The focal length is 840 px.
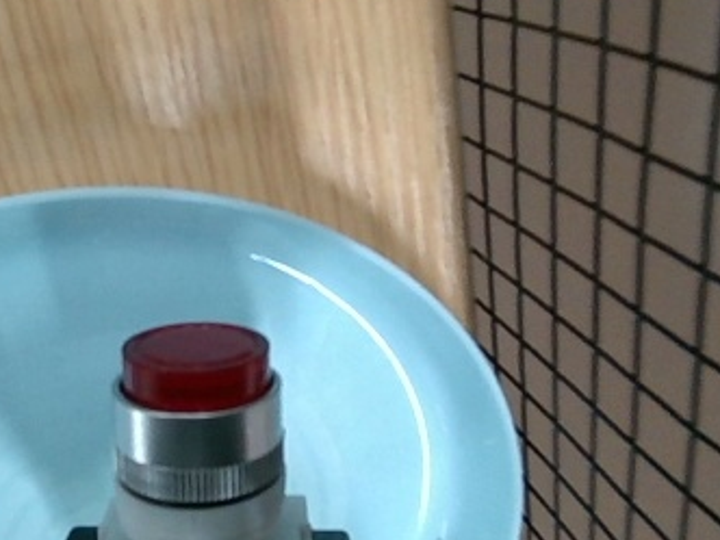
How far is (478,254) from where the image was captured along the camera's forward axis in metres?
0.188

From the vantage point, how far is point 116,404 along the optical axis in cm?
12.2

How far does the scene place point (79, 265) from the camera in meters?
0.153

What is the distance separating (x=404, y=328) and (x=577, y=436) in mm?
42

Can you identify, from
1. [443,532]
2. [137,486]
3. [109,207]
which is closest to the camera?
[137,486]

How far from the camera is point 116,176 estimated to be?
0.154 metres

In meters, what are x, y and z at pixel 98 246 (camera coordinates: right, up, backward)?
(-0.048, 0.004, -0.152)

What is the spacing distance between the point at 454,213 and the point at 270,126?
46 mm

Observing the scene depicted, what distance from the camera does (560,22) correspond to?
13.9cm

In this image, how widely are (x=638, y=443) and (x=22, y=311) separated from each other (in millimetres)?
117

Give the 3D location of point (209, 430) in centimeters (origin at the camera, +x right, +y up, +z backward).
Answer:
(-2.2, -2.3, -11.9)

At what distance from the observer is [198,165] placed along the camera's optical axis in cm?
15.9

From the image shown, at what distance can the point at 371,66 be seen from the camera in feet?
0.540

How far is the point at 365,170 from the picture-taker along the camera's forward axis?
17.2cm

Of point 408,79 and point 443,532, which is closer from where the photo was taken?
point 408,79

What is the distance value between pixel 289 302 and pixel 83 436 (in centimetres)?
5.3

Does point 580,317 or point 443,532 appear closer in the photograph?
point 580,317

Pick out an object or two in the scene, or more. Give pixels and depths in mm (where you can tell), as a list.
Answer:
- red button [194,476]: 120 mm
- mesh wall [645,300]
